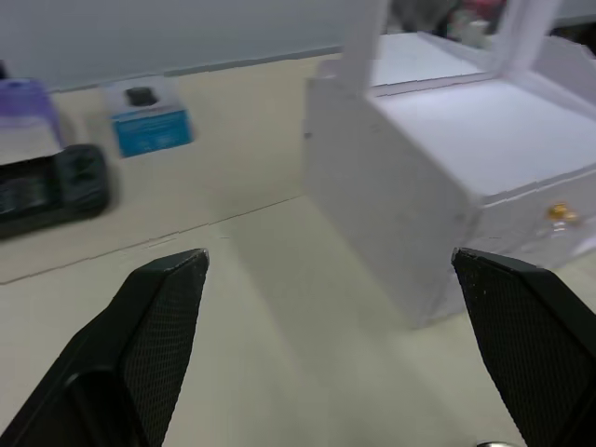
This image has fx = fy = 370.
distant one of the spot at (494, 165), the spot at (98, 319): spot at (494, 165)
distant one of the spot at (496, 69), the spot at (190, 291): spot at (496, 69)
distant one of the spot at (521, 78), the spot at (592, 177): spot at (521, 78)
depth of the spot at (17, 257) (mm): 300
